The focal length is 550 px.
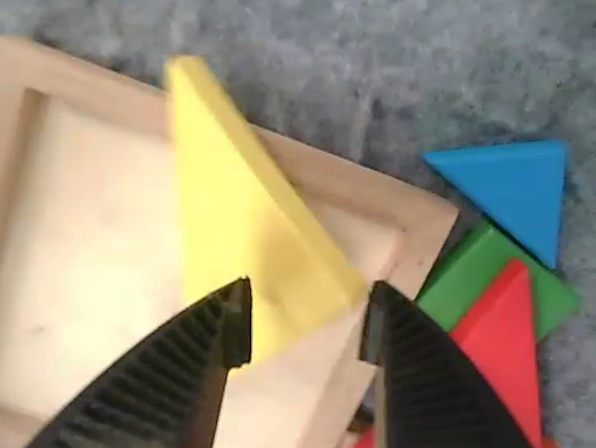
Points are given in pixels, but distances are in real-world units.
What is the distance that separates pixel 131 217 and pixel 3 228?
35mm

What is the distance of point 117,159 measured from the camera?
15.0 centimetres

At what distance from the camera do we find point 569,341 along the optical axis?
0.559ft

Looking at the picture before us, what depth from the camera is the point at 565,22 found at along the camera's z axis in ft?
0.455

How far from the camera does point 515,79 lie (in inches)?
5.66

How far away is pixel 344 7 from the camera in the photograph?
0.138 meters

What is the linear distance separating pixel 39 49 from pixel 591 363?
0.179 metres

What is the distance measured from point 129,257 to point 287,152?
0.192 feet

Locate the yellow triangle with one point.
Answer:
(231,210)

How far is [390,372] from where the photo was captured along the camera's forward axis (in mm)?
96

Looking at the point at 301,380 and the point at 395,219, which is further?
the point at 301,380

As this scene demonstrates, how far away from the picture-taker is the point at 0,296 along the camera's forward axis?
0.162 metres

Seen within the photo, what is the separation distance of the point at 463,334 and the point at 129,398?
0.322 feet

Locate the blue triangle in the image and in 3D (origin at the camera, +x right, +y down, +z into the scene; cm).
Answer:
(509, 185), at (5.4, -1.0, 14.4)

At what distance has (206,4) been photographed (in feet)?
0.456

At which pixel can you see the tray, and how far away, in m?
[5,100], 0.136 m

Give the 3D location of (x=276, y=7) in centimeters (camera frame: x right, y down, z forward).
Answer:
(-0.6, -5.5, 13.9)

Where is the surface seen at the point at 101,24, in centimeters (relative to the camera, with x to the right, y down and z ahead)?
(-5.1, -5.2, 14.1)

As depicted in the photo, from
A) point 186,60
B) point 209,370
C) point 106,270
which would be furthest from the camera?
point 106,270

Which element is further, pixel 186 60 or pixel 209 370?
pixel 186 60
